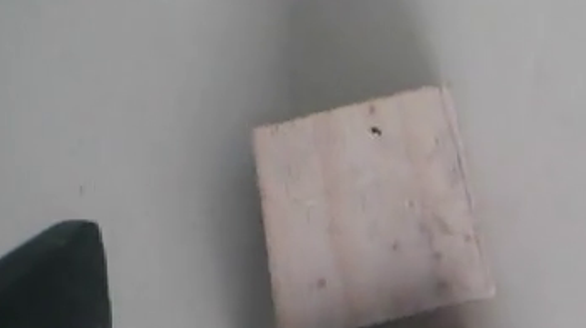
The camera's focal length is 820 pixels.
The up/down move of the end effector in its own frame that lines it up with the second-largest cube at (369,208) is 5 centimetres down.
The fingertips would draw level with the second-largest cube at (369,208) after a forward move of 10 centimetres.
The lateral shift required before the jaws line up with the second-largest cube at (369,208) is 1 centimetre to the left.
